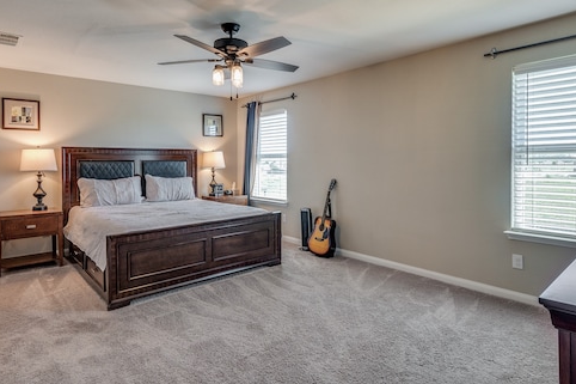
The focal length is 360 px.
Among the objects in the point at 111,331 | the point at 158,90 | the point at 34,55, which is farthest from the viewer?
the point at 158,90

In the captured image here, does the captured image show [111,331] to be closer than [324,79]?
Yes

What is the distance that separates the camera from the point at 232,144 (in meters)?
6.48

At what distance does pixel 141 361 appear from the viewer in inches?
91.2

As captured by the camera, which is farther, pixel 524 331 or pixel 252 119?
pixel 252 119

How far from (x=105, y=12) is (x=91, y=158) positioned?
266 centimetres

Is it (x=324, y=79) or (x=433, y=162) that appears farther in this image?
(x=324, y=79)

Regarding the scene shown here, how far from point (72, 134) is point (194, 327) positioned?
135 inches

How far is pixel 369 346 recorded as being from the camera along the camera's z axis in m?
2.59

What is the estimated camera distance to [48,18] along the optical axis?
8.87 feet

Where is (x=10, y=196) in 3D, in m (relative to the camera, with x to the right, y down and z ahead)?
(-3.50, 0.06, 4.28)

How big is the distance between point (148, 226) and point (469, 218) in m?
3.15

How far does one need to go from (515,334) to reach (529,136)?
168 centimetres

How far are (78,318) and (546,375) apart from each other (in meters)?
3.29

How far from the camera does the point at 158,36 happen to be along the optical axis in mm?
3172

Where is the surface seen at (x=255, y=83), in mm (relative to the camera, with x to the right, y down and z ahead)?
(-494, -1610, 5155)

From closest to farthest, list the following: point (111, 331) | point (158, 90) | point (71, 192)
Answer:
point (111, 331) → point (71, 192) → point (158, 90)

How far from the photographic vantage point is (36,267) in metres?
4.19

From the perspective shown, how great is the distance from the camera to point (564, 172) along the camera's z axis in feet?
10.4

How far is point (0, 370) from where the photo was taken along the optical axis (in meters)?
2.16

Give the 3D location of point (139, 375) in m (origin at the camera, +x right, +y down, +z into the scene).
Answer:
(-0.90, 1.10, 2.18)

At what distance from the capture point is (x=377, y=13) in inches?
112

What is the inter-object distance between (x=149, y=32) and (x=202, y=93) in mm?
2826
